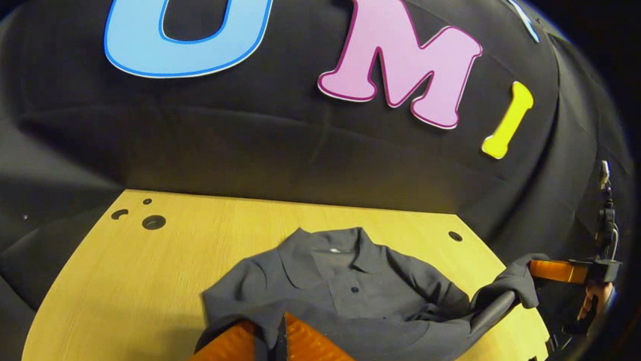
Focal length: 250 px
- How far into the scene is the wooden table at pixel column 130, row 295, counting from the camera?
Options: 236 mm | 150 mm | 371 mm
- 236 mm
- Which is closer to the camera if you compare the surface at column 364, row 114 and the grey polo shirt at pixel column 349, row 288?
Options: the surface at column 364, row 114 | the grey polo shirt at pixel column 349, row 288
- the grey polo shirt at pixel column 349, row 288
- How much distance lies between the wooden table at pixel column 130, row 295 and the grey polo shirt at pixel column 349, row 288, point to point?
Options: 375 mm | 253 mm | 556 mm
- 375 mm
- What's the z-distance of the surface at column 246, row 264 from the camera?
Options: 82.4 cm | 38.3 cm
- 38.3 cm
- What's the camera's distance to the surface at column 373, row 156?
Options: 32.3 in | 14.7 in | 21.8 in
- 21.8 in
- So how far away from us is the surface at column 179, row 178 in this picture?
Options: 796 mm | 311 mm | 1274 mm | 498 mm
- 498 mm
